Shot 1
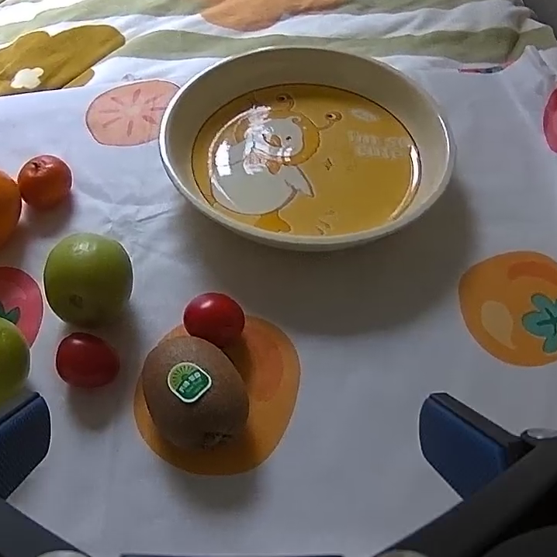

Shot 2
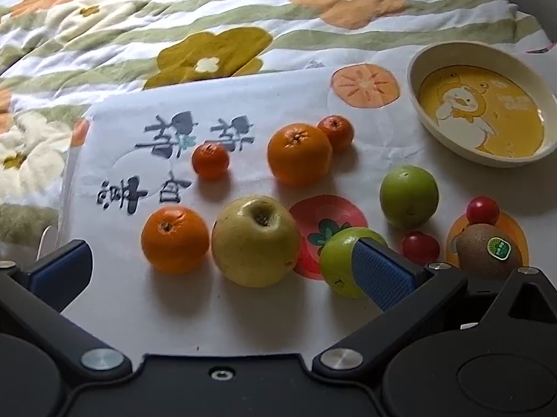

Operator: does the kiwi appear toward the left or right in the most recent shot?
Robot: Right
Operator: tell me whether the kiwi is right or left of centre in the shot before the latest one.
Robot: Left
